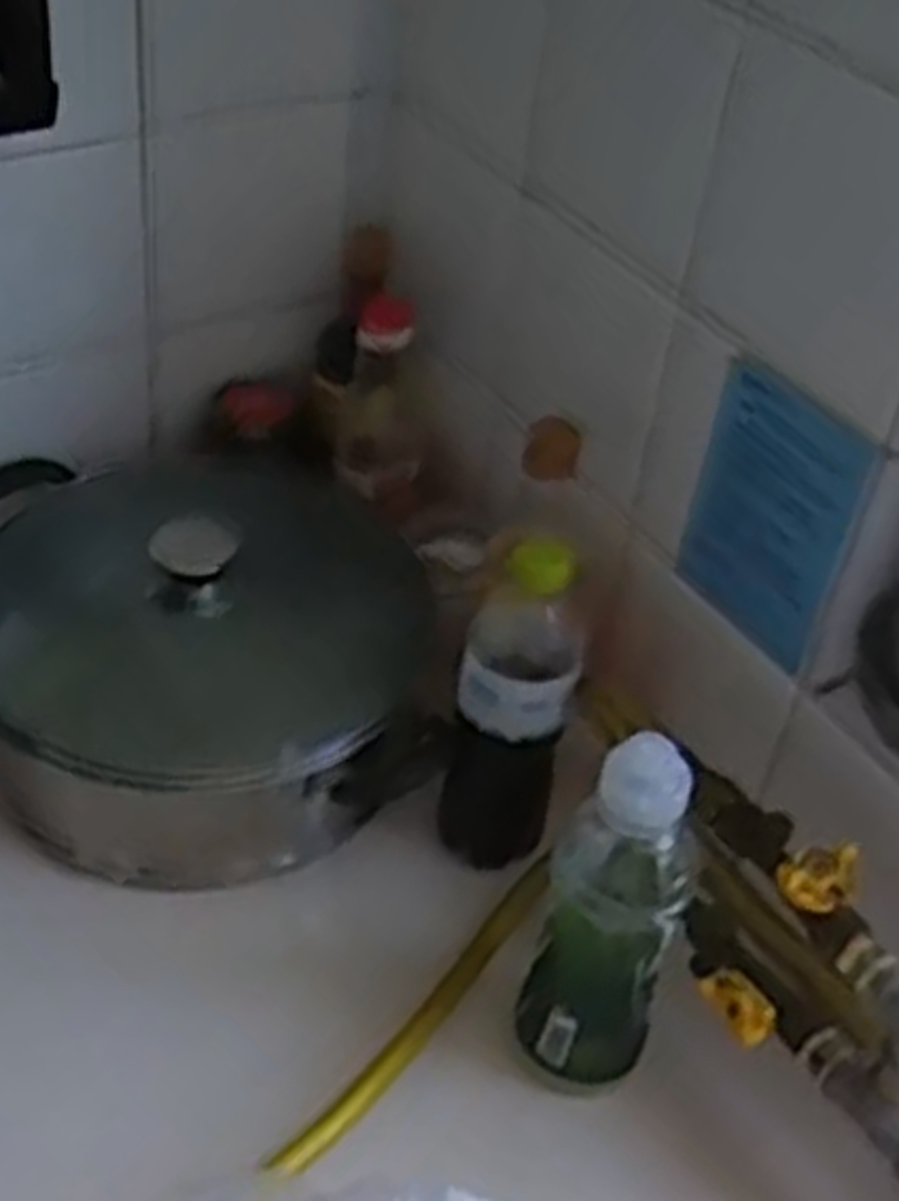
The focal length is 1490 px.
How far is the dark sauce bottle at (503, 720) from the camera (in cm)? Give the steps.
Opposite edges: (552, 534), (474, 867)
True size ≈ 19.7 cm
Size in the image = √((552 − 474)² + (867 − 534)²) = 342 px
Depth = focal length × true size / size in the image = 1490 × 19.7 / 342 = 85.8 cm
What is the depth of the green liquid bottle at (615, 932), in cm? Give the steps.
Opposite edges: (655, 731), (572, 1085)
True size ≈ 18.3 cm
Size in the image = √((655 − 572)² + (1085 − 731)²) = 364 px
Depth = focal length × true size / size in the image = 1490 × 18.3 / 364 = 74.9 cm
